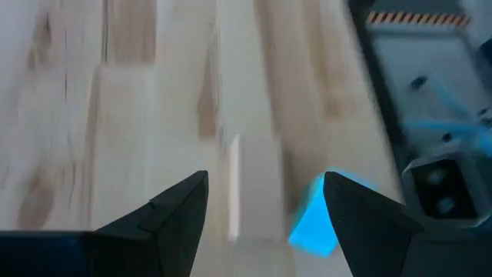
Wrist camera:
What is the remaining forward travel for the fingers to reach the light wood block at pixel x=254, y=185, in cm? 3.1 cm
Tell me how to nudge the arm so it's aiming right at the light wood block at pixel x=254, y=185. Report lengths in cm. 0.7 cm left, then 1.8 cm down
